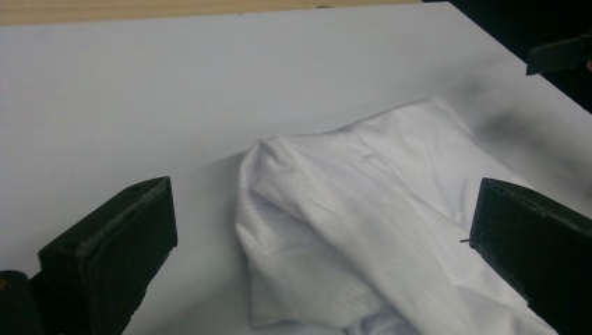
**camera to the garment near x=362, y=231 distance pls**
Around 5.3 inches.

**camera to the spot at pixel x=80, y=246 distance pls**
Around 2.1 inches.

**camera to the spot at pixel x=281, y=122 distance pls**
Around 7.8 inches.

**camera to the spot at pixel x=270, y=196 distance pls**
Around 5.2 inches.

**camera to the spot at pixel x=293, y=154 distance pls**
Around 5.6 inches.

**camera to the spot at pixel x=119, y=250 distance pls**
Around 2.4 inches.

